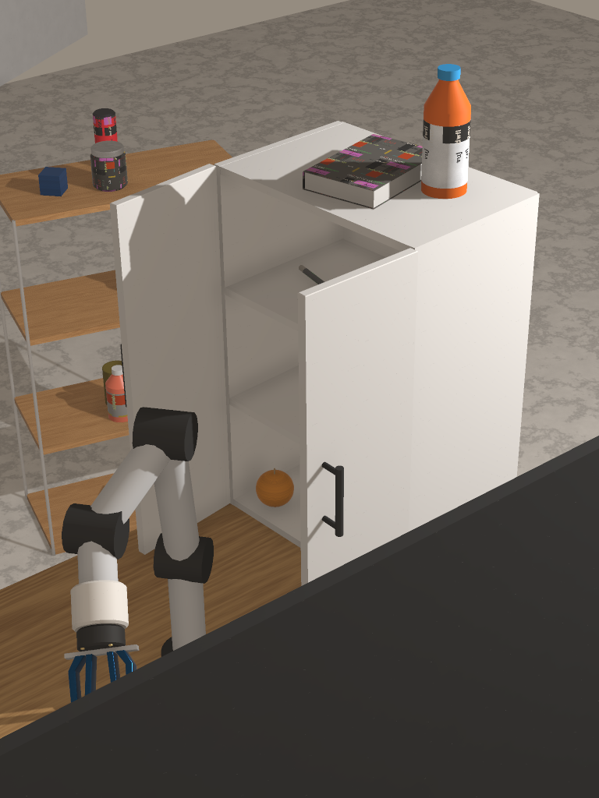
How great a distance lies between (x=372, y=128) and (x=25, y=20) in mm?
1806

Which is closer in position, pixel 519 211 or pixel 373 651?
pixel 373 651

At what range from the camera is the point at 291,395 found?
7.545ft

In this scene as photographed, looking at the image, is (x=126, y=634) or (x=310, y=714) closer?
(x=310, y=714)

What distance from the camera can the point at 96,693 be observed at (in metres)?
1.436

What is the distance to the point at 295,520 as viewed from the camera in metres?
2.344

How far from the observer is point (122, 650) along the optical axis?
1.735 metres

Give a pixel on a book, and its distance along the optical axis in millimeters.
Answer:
(366, 171), 2003 millimeters

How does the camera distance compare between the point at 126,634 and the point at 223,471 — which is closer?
the point at 126,634

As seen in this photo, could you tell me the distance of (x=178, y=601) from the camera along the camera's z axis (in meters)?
1.978

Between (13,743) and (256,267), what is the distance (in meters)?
1.015

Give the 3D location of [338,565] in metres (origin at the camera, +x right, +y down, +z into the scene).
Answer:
(0.052, 0.226, 1.998)

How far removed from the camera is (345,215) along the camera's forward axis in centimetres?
194.6

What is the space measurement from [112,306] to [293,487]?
129.9cm

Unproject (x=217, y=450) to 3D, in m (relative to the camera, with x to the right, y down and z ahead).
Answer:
(-0.129, 0.082, 2.330)

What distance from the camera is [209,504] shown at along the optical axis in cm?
236.2

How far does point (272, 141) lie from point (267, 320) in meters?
3.955

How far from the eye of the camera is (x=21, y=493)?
394.4cm
